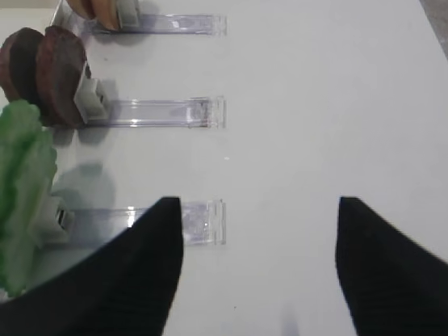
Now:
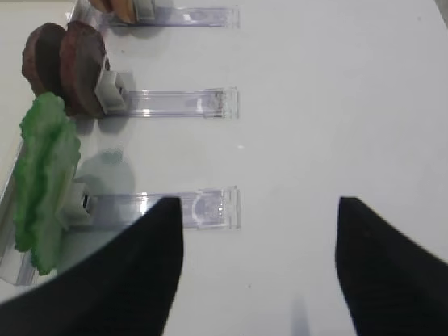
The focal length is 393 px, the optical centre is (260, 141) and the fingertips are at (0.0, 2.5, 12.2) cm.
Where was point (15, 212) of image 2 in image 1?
out of view
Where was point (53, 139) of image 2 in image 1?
[25, 149]
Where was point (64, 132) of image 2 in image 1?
[39, 142]
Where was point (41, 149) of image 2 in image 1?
[11, 160]
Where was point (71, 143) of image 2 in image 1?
[46, 154]
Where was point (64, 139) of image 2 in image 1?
[39, 149]
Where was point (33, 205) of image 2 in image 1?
[1, 221]
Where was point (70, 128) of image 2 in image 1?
[46, 138]
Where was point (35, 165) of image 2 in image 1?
[3, 178]
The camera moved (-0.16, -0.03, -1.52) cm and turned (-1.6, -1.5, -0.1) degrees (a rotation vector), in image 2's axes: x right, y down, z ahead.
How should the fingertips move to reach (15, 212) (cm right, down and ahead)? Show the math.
Same point in image 1: out of view, so can't triangulate
Depth by eye ≈ 25.8 cm
Right of the camera ≈ -15.9 cm
Down from the camera ≈ 4.6 cm
From the fingertips = (right, down, depth) - fingertips = (-15.9, 4.6, 25.8) - (0.0, 2.5, 12.2) = (-15.9, 2.1, 13.6) cm
Would closing now pinch that exact spot? no
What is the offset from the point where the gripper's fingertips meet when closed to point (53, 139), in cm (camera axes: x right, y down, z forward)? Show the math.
Same point in image 1: (25, 149)
Lens distortion: small
Without the rotation = (25, 149) rotated by (1.6, 1.5, 0.1) degrees = (39, 138)
Parallax in x = 39 - 53 = -14 px
Pixels from centre = 39 - 260 = -221 px
Depth = (focal length · move right - pixels from centre · move ahead) / parallax = (393 · (-0.16) - (-221) · (-1.52)) / (-14) = (-62.88 - 335.92) / (-14) = -398.8 / (-14) = 28.5 cm
Right of the camera = (x - centre x) · depth / focal length = (53 - 260) · 28.5 / 393 = -15.0 cm
Down from the camera = (y - centre y) · depth / focal length = (139 - 141) · 28.5 / 393 = -0.1 cm
From the fingertips = (right, down, depth) - fingertips = (-15.0, -0.1, 28.5) - (0.0, 2.5, 12.2) = (-15.0, -2.6, 16.3) cm
Would closing now pinch that exact spot? no
